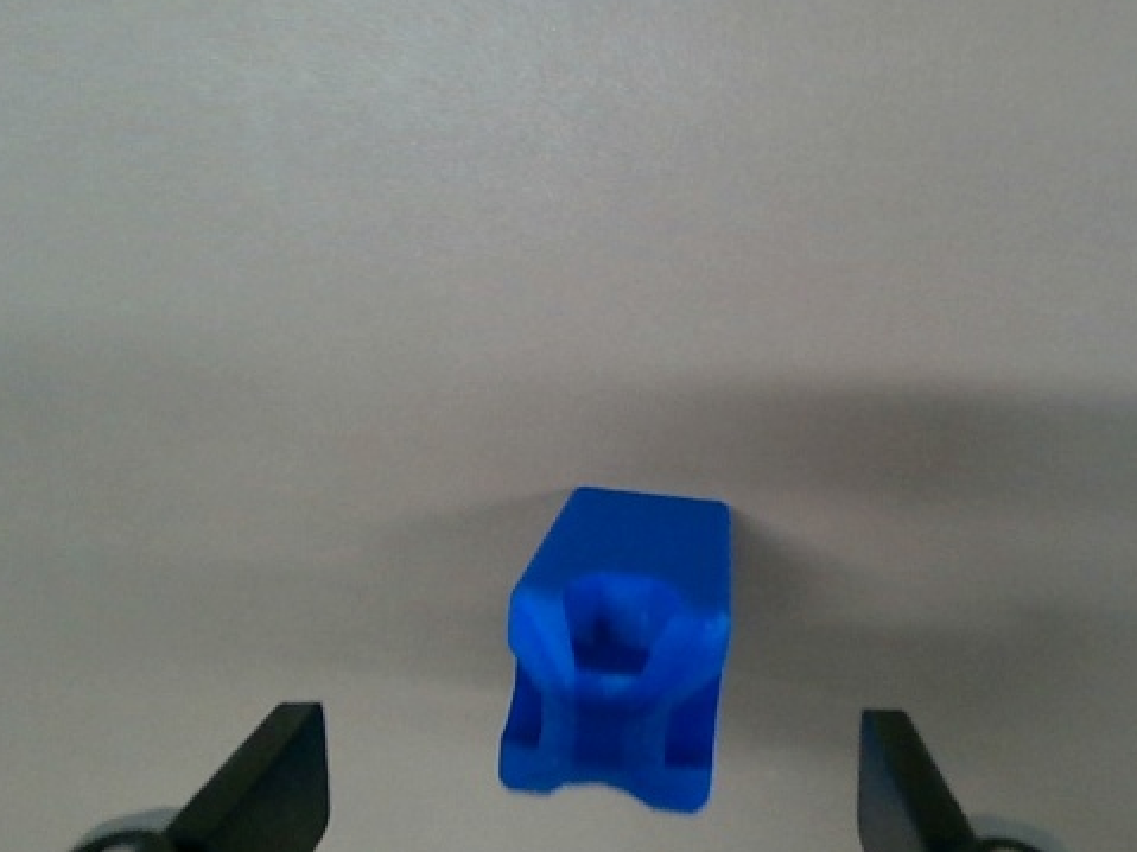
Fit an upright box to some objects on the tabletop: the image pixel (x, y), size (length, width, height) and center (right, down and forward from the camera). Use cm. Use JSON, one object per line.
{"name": "blue plastic block", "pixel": [620, 620], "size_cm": [4.5, 4.4, 9.0], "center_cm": [1.5, 4.7, 22.5]}

